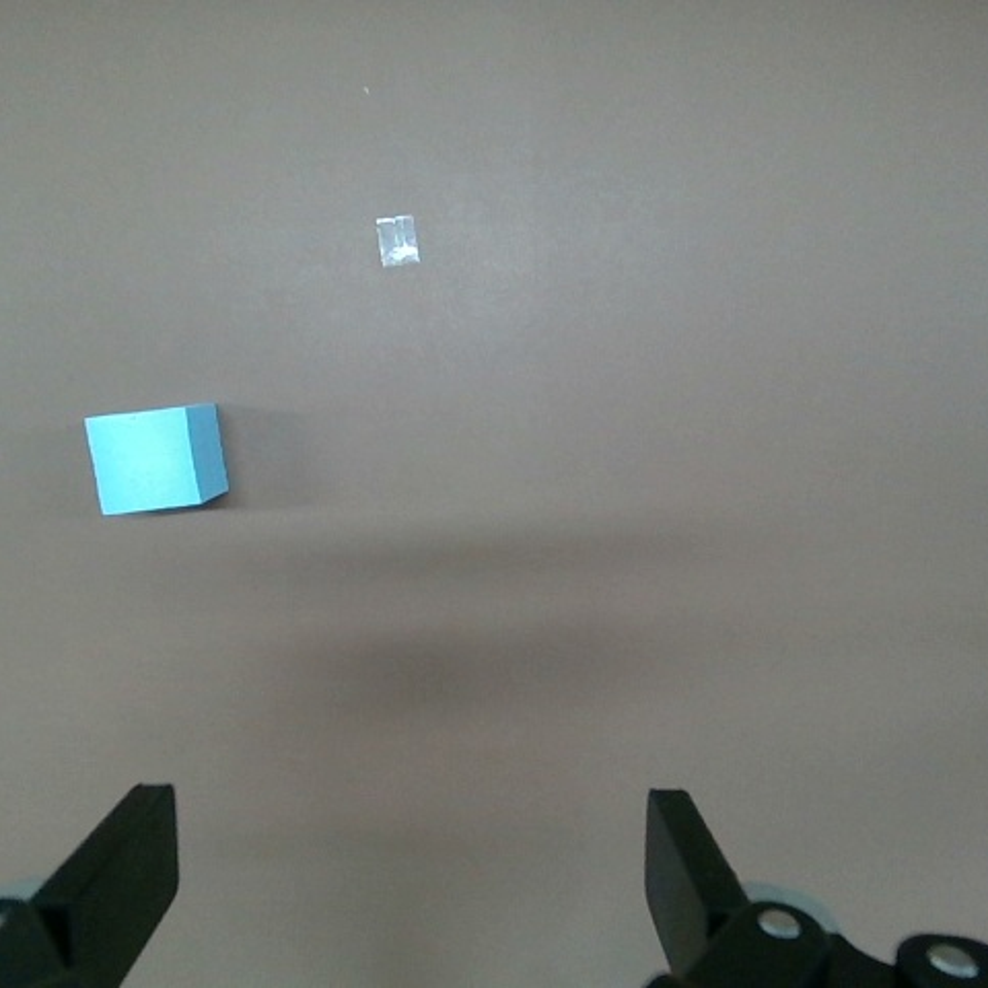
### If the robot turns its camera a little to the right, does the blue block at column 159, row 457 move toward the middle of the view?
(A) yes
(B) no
B

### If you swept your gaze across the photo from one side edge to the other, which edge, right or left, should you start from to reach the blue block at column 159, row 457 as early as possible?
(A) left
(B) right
A

